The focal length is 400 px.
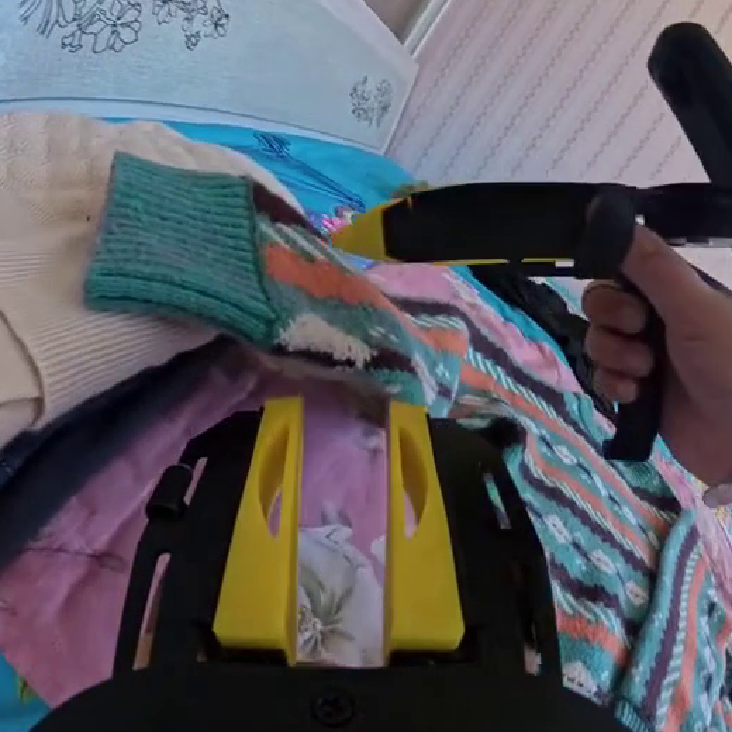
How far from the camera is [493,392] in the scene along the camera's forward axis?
43.9 cm

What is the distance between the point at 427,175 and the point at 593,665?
1884 mm

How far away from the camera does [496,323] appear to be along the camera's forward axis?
70.3 centimetres

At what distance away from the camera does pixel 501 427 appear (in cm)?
37.8

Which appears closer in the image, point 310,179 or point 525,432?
point 525,432

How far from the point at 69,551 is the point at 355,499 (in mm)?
180

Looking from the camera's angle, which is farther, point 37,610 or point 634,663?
point 634,663

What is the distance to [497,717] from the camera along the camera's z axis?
0.040 m

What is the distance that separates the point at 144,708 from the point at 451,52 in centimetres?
204.0

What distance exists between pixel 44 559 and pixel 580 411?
688 millimetres

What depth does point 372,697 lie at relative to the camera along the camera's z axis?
0.043 metres

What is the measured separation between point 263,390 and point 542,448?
0.357 metres

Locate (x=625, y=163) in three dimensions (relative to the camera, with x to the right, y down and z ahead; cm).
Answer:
(110.6, -87.6, 136.8)

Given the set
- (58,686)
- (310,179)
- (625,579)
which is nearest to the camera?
(58,686)

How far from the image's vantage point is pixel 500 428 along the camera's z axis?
0.378 metres

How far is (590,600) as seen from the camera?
11.85 inches

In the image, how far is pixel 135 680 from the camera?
0.041m

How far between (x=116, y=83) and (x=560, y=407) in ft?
2.809

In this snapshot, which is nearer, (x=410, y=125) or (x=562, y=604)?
(x=562, y=604)

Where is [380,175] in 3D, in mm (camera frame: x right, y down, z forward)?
(54, -657, 1285)

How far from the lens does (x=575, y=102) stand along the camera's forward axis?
133.3 cm

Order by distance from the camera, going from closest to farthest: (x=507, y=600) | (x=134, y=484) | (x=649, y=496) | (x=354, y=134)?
(x=507, y=600) → (x=134, y=484) → (x=649, y=496) → (x=354, y=134)

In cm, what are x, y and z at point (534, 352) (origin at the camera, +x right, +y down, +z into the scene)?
(32.7, -2.9, 73.3)
